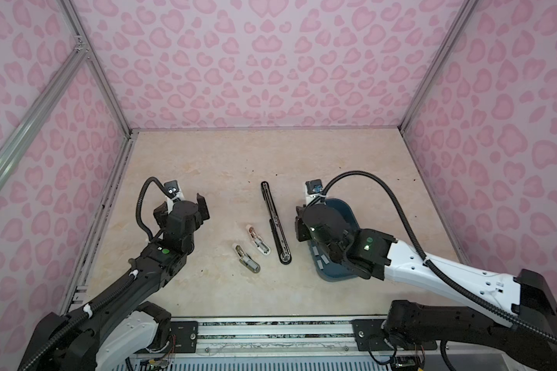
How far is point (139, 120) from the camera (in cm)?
123.2
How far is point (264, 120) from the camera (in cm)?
124.3
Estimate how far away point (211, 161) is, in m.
1.13
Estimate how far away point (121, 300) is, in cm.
48.9
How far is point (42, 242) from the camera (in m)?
0.79
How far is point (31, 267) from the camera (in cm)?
74.4
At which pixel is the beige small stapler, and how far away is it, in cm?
(243, 257), 86.5 cm
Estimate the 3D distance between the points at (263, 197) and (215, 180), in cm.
19.2
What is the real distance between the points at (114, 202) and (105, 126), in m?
0.31
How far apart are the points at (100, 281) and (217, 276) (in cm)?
33.8
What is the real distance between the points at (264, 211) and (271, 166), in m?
0.19
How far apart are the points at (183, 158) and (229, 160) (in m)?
0.18
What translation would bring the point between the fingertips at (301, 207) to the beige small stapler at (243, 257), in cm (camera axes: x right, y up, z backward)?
-15.8, -16.5, -8.3
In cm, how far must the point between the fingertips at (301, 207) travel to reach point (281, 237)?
16.8
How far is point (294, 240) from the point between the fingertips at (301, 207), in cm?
18.9
